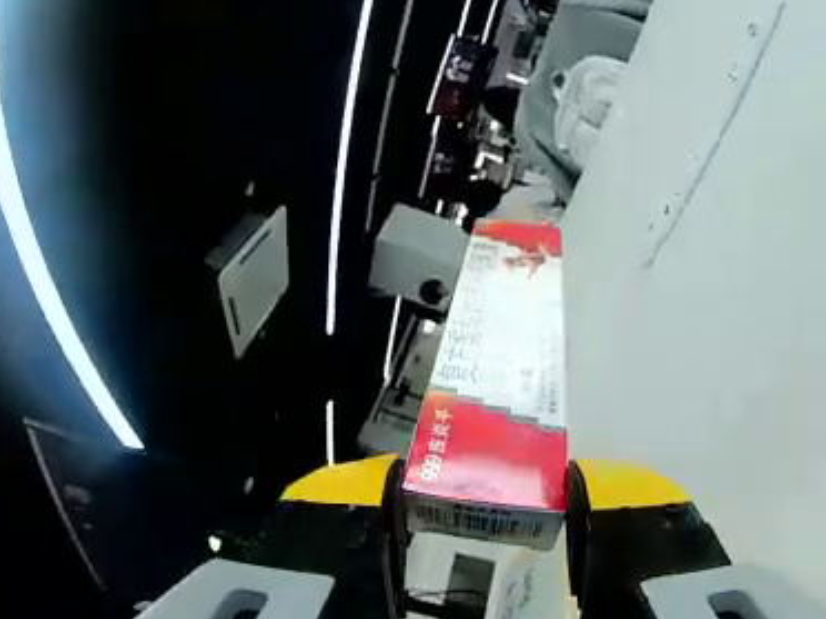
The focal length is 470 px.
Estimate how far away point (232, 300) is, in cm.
294.2
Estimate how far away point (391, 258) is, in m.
5.091
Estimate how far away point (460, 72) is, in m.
3.206
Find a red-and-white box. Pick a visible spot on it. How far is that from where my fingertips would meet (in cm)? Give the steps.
Where the fingertips would meet: at (525, 446), depth ≈ 12.8 cm
Red-and-white box: at (487, 467), depth ≈ 10.6 cm
Ahead = object depth − fingertip depth = 10.6 − 12.8 = -2.2 cm
Right of the fingertips ≈ -1.1 cm
Down from the fingertips ≈ -0.4 cm
Total distance = √(ahead² + right² + down²) = √((-2.2)² + (-1.1)² + (-0.4)²) = 2.5 cm
